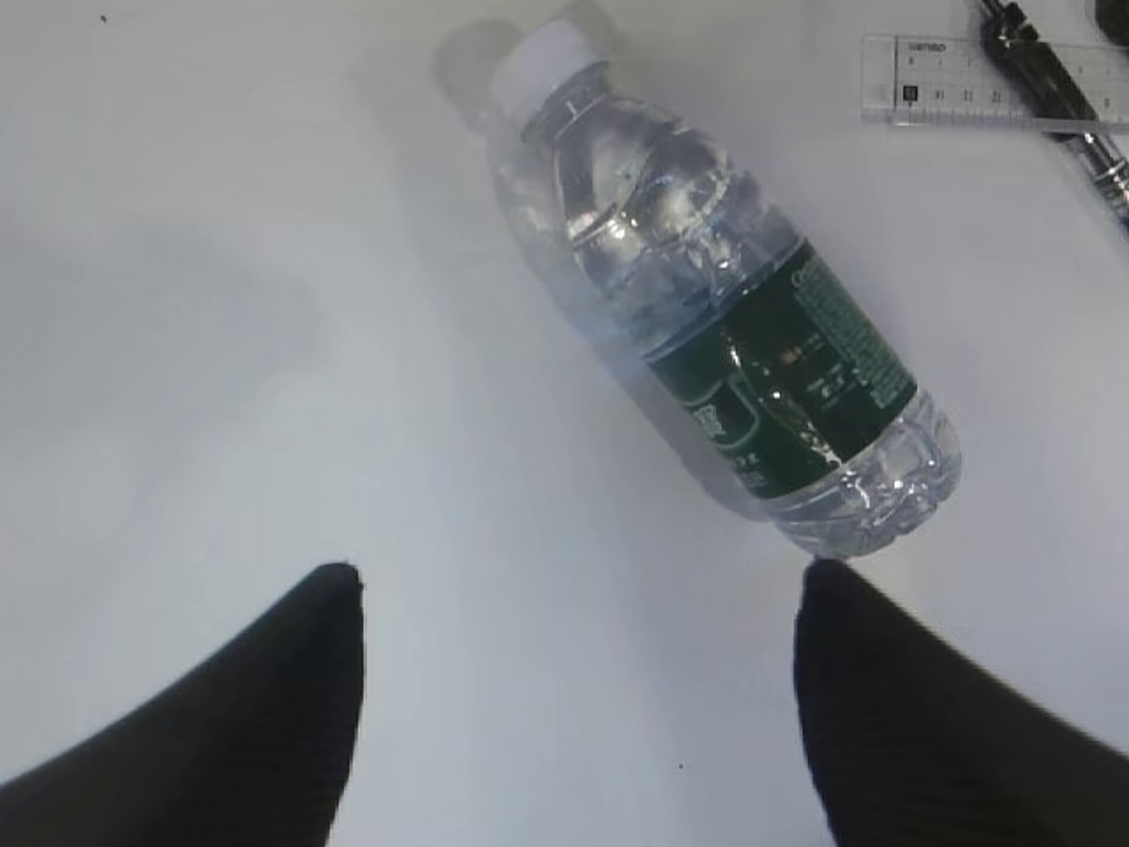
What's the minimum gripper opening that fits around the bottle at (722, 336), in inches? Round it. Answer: I'd estimate 2 in.
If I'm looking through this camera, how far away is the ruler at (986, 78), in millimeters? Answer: The depth is 296 mm.
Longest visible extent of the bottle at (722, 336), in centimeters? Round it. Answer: It comes to about 18 cm.
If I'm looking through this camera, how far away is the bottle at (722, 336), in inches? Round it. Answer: 9 in, roughly.
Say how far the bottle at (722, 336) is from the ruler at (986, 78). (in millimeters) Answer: Just about 145 mm.
